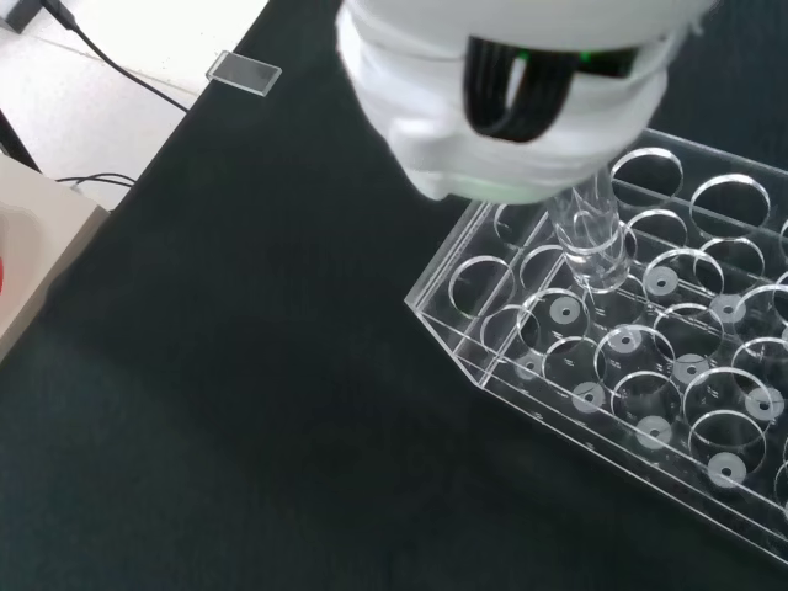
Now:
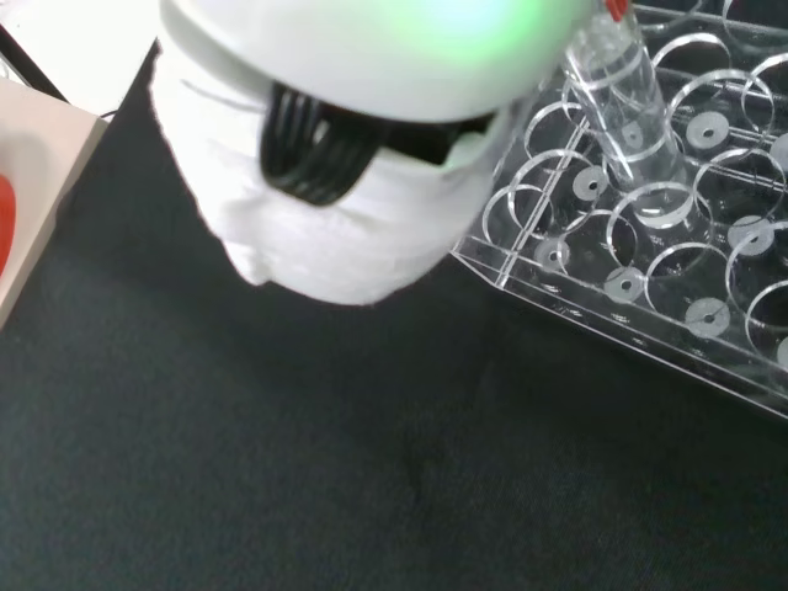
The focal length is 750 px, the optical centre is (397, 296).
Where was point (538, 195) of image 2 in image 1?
[520, 317]
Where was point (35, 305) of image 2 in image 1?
[15, 375]
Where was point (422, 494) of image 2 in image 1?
[402, 576]
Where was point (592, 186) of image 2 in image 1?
[565, 312]
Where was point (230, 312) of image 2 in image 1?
[223, 396]
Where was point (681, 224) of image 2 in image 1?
[640, 355]
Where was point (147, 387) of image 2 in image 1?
[130, 462]
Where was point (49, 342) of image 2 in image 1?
[28, 412]
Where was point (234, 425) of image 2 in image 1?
[219, 503]
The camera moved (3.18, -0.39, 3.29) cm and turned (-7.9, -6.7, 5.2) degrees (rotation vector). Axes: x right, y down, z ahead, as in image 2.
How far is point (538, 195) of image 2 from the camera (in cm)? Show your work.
In image 1: (520, 317)
Lens distortion: small
Corrected for the turn = (520, 317) rotated by (7.9, 6.7, -5.2) degrees = (610, 197)
Disparity in x = 610 - 538 = 72 px
Pixels from centre = 610 - 397 = 213 px
Depth = (focal length × move right - pixels from centre × move ahead) / disparity = (750 × 3.18 - 213 × 3.29) / 72 = (2385 - 700.77) / 72 = 1684.23 / 72 = 23.4 cm
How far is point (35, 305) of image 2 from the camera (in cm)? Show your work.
In image 1: (15, 375)
Lens distortion: small
Corrected for the turn = (15, 375) rotated by (7.9, 6.7, -5.2) degrees = (126, 298)
Disparity in x = 126 - 35 = 91 px
Pixels from centre = 126 - 397 = -271 px
Depth = (focal length × move right - pixels from centre × move ahead) / disparity = (750 × 3.18 - (-271) × 3.29) / 91 = (2385 - (-891.59)) / 91 = 3276.59 / 91 = 36.0 cm
